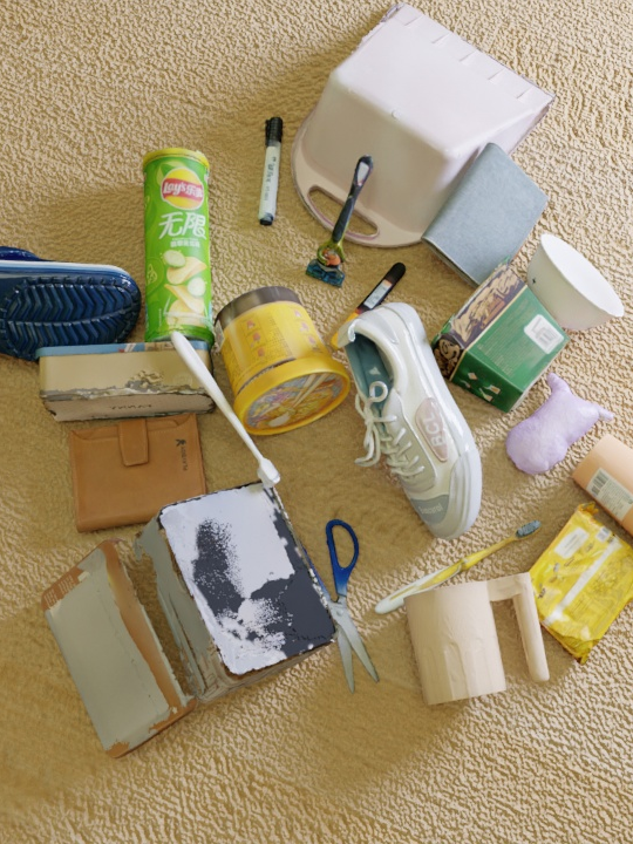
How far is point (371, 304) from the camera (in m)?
1.144
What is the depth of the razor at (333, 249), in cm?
114.0
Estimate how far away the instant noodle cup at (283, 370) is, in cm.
108.1
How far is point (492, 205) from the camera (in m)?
1.135
